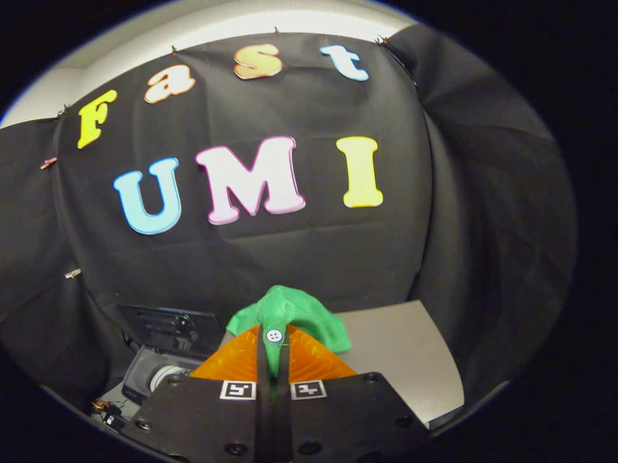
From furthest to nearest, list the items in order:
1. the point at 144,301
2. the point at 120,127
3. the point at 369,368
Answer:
the point at 144,301
the point at 120,127
the point at 369,368

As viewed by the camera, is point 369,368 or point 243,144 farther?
point 243,144

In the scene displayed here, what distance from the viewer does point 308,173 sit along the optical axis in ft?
2.34

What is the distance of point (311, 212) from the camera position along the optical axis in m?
0.75

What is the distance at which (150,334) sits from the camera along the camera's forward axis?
0.39 meters

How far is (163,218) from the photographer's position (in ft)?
2.16

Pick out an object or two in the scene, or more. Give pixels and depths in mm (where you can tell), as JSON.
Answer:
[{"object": "green garment", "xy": [290, 313]}, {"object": "washing machine", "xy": [161, 372], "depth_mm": 376}, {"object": "grey table", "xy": [405, 347], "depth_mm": 273}]

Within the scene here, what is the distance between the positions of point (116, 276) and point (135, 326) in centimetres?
50.0

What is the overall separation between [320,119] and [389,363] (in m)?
0.81

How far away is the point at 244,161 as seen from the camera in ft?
2.18

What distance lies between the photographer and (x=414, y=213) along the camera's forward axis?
2.605 ft

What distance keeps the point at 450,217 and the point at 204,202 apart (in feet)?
3.04

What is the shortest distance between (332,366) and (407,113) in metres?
0.93

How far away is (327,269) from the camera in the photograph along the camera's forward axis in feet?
2.69

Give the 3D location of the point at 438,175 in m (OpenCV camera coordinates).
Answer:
(0.515, -0.253, 0.687)

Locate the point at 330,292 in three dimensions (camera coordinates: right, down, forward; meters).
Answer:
(0.097, 0.293, 0.850)

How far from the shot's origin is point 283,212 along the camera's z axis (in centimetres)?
73.6

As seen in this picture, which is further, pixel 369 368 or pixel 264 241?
pixel 264 241
